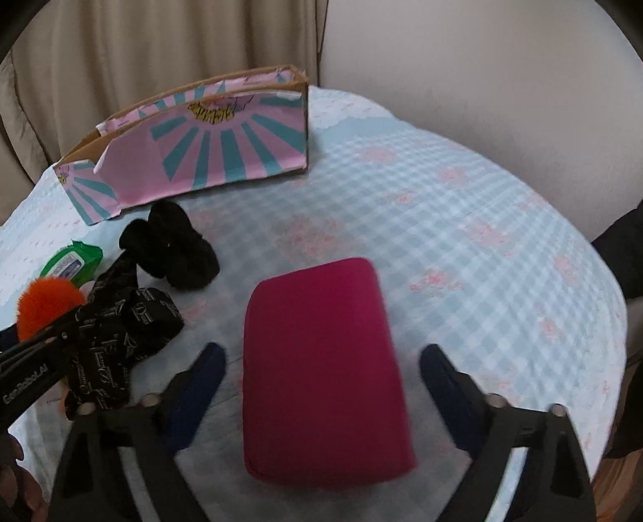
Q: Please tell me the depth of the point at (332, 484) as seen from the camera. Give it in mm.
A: 65 mm.
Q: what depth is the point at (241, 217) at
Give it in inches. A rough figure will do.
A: 8 in.
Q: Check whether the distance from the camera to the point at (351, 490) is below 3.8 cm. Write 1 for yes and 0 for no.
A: 0
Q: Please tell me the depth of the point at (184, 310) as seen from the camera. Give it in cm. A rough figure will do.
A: 15 cm.
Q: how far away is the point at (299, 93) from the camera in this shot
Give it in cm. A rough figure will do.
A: 19 cm.
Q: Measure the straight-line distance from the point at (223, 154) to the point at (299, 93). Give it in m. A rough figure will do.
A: 0.09 m.
